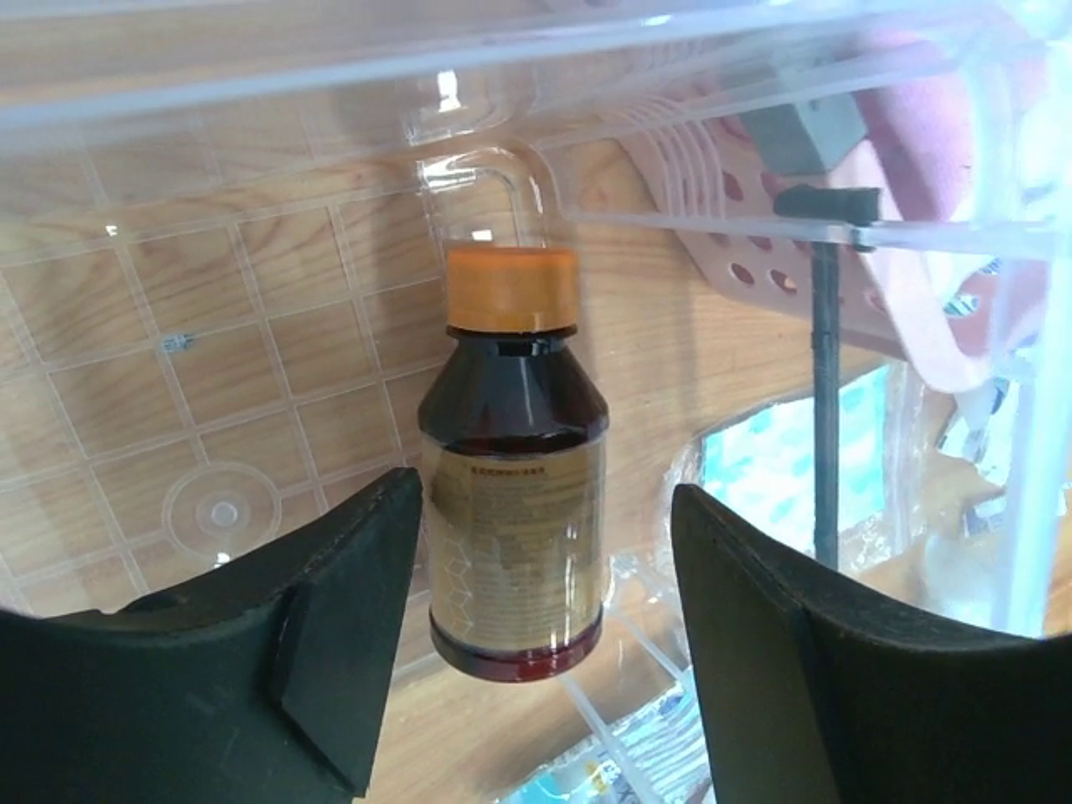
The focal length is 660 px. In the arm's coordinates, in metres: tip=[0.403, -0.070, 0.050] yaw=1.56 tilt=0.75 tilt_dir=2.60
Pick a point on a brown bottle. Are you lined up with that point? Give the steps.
Brown bottle: pixel (511, 417)
Spot straight below the gripper: (543, 489)
Offset right in the image ≈ -0.013 m
Offset up in the image ≈ 0.022 m
Image right, in the arm's axes = (cos(yaw), sin(yaw)) = (cos(1.56), sin(1.56)) = (0.011, 1.000)
Image up, in the arm's axes = (-sin(yaw), cos(yaw)) = (-1.000, 0.011)
Move = offset right × image right + offset up × image up = -0.013 × (0.011, 1.000) + 0.022 × (-1.000, 0.011) = (-0.022, -0.013) m
Target = tip + move = (0.403, -0.070) + (-0.022, -0.013) = (0.381, -0.083) m
Length of the move = √((-0.022)² + (-0.013)²) = 0.026 m
Lined up (within 0.02 m)? 0.026 ≥ 0.02, so no
